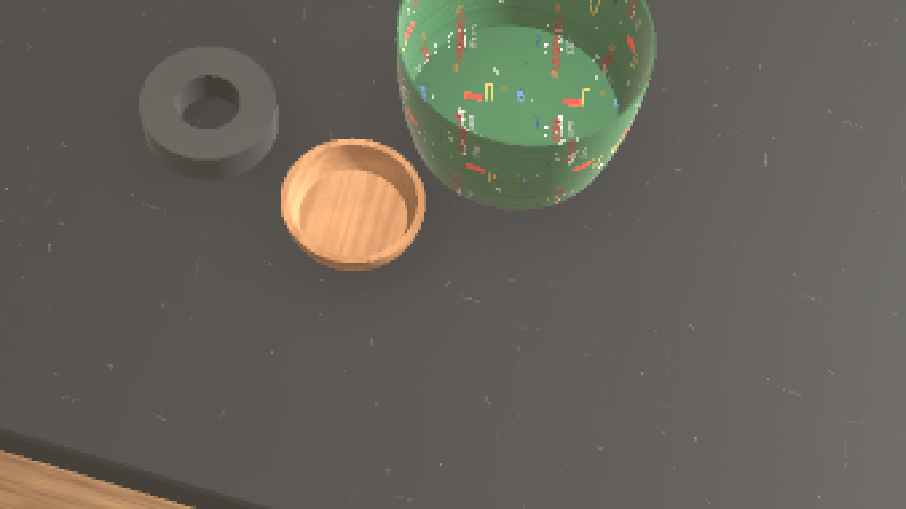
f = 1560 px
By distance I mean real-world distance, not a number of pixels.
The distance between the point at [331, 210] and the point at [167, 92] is 101 mm.
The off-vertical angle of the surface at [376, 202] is 90°.
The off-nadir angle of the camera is 29°.
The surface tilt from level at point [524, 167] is 86°.
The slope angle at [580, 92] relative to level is 0°.
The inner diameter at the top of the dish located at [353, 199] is 63 mm.
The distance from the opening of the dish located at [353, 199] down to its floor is 17 mm.
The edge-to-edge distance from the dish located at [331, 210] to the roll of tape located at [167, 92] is 23 mm.
